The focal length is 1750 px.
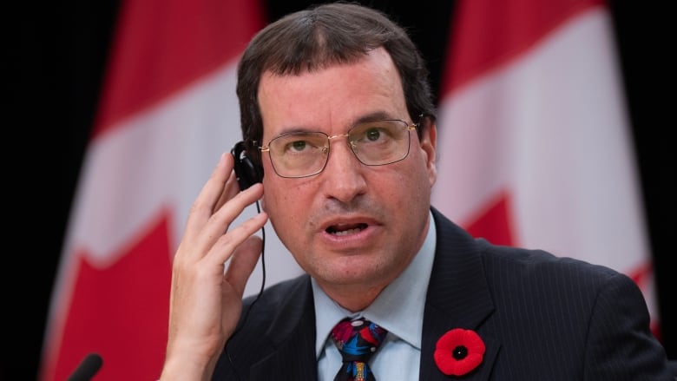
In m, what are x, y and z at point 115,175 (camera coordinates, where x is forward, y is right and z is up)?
(7.36, -0.94, 0.06)

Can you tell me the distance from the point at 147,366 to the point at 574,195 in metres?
1.86

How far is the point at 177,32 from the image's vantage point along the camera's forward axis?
758 centimetres

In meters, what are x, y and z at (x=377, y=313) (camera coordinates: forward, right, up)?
(4.29, 0.09, -0.30)

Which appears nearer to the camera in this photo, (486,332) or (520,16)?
(486,332)

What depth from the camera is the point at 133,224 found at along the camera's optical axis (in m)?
7.32

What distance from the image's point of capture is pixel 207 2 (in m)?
7.61

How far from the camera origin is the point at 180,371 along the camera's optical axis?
164 inches

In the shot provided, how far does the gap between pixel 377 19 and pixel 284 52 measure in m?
0.33

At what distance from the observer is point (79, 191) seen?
7.36 m

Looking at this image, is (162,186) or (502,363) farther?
(162,186)

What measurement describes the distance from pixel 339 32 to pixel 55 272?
153 inches

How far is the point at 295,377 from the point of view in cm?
442

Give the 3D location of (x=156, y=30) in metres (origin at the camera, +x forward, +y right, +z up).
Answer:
(7.64, -0.79, 0.70)

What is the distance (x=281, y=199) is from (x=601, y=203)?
245 centimetres

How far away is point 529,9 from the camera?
270 inches

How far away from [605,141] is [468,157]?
58 centimetres

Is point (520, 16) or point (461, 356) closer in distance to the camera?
point (461, 356)

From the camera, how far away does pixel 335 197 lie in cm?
401

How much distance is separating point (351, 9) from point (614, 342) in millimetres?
1218

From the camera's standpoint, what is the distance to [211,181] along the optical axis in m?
4.60
